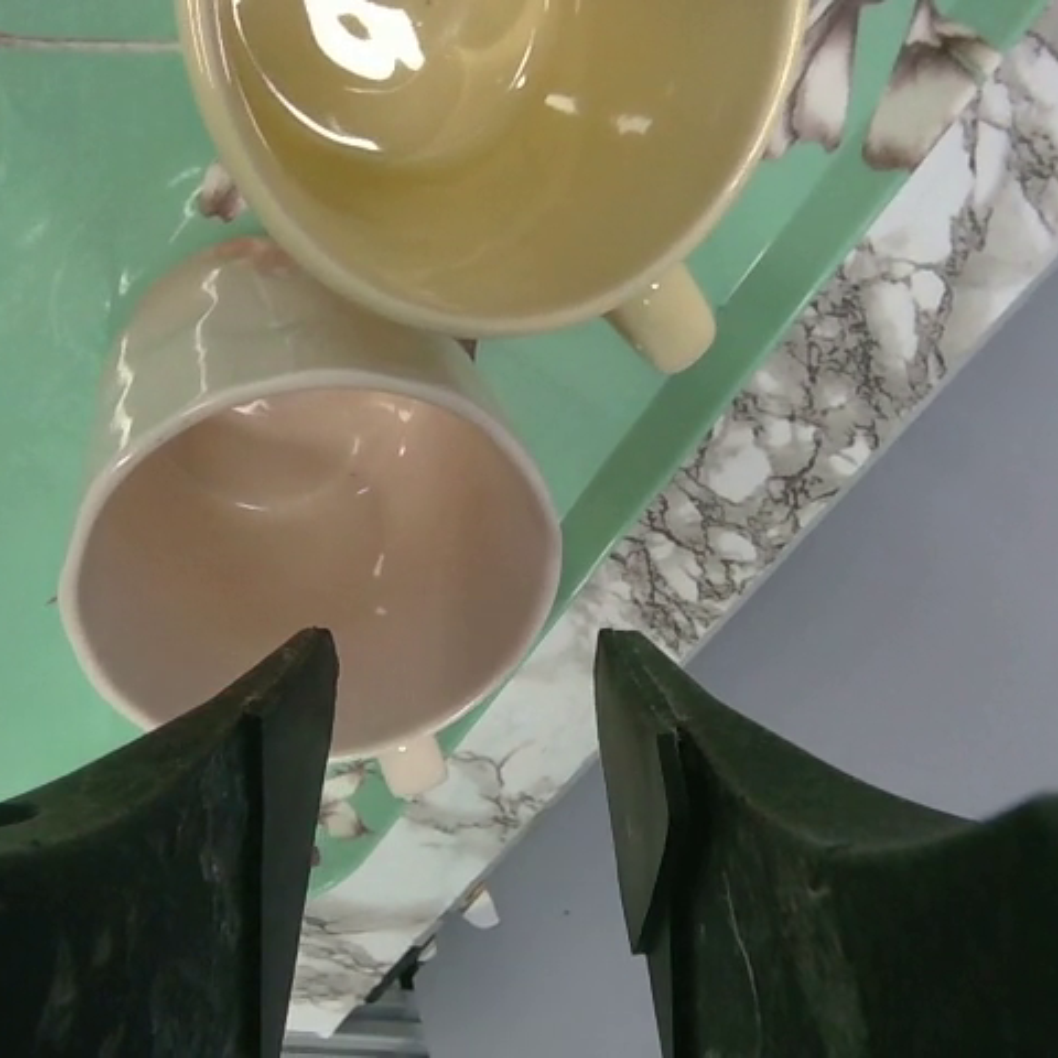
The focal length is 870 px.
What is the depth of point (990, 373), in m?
0.312
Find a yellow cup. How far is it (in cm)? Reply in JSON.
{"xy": [501, 133], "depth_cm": 18.7}
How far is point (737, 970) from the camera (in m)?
0.067
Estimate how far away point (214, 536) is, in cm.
21.8
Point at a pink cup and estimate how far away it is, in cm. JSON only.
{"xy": [314, 552], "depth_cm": 22.7}
